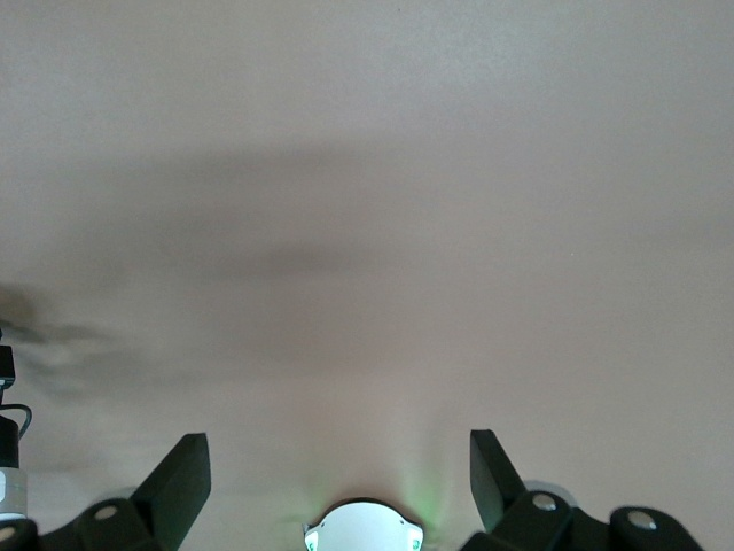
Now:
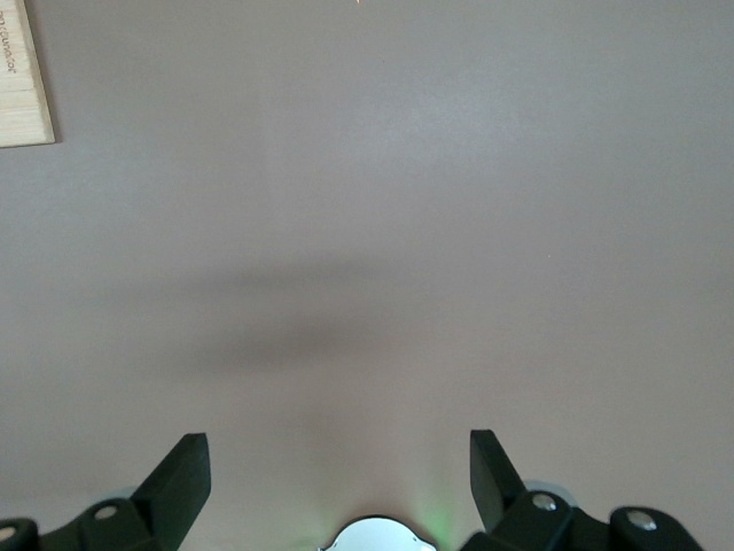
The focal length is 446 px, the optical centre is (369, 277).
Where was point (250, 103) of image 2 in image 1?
[227, 54]
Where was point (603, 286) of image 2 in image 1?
[625, 286]
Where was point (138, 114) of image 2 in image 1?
[85, 60]
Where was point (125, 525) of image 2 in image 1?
on the gripper
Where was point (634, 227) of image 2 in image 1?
[671, 225]
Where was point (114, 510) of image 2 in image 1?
on the gripper
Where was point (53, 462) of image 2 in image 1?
[25, 440]
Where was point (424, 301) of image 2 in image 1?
[427, 294]
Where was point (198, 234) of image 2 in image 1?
[170, 212]
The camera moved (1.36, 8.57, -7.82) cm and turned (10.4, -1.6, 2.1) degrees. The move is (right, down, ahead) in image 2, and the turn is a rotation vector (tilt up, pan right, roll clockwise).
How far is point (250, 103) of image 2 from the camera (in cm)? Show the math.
Match in image 1: (227, 54)
Lens distortion: small
Without the rotation = (227, 54) rotated by (-10.4, 1.6, -2.1) degrees = (244, 154)
Parallax in y = 154 - 103 = 51 px
Pixels from centre = 154 - 277 = -123 px
Depth = (focal length * move down - pixels from centre * move ahead) / parallax = (446 * 8.57 - (-123) * (-7.82)) / 51 = (3822.22 - 961.86) / 51 = 2860.36 / 51 = 56.1 cm
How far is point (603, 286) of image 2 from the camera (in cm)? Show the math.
Match in image 1: (625, 286)
Lens distortion: small
Without the rotation = (625, 286) rotated by (-10.4, 1.6, -2.1) degrees = (649, 359)
Parallax in y = 359 - 286 = 73 px
Pixels from centre = 359 - 277 = 82 px
Depth = (focal length * move down - pixels from centre * move ahead) / parallax = (446 * 8.57 - 82 * (-7.82)) / 73 = (3822.22 - (-641.24)) / 73 = 4463.46 / 73 = 61.1 cm
